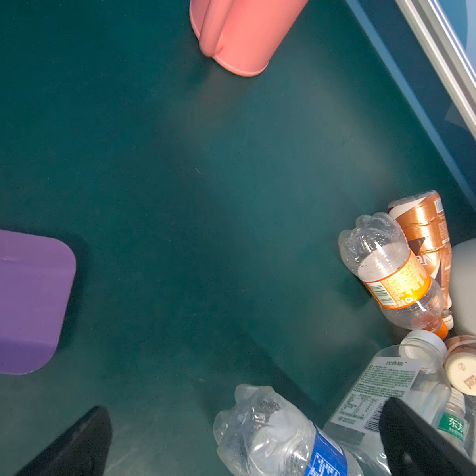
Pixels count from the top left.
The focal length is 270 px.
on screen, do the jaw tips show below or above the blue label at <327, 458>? Above.
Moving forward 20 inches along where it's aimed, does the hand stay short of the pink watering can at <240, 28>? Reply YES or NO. NO.
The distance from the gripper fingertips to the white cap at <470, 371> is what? 9.6 inches.
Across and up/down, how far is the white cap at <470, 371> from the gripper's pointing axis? Right 7.9 inches, down 3.8 inches.
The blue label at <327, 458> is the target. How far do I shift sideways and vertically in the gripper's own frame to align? Right 2.3 inches, down 4.0 inches.
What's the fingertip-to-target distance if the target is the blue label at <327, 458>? 4.9 inches.
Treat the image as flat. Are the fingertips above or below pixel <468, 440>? Above.
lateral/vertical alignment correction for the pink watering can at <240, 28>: Right 0.1 inches, up 6.0 inches.
